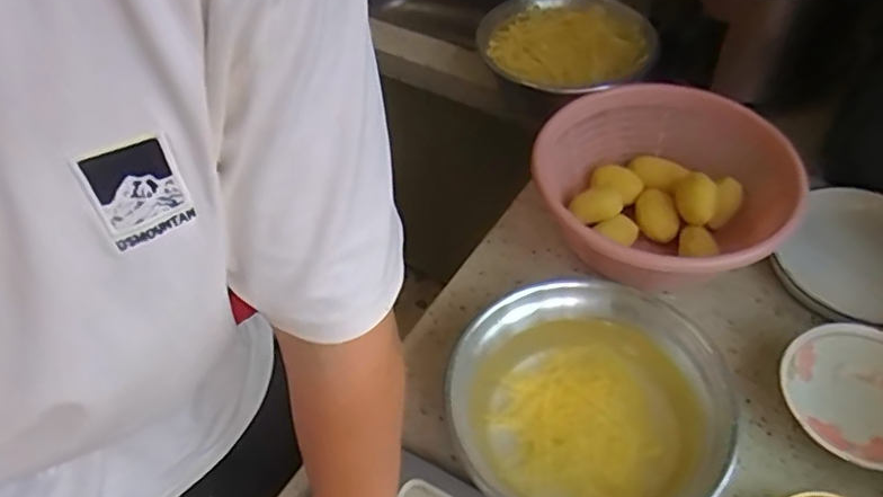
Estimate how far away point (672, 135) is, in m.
0.70
